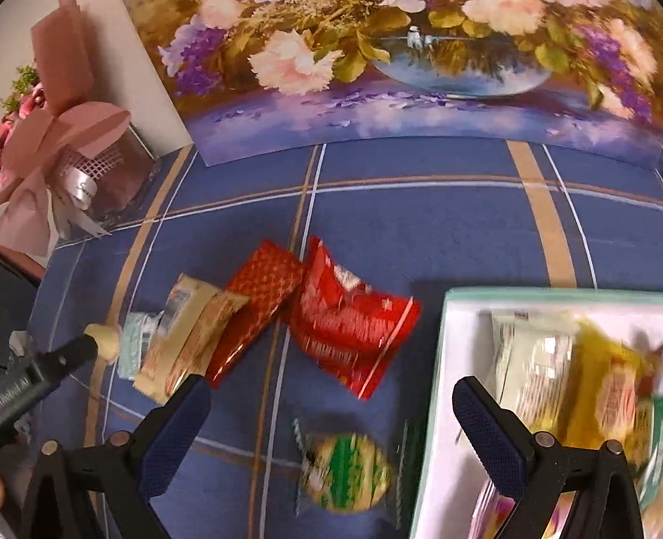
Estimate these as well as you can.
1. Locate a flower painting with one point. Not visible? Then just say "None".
(396, 52)
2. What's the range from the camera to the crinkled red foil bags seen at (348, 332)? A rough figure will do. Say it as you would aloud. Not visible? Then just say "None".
Six inches.
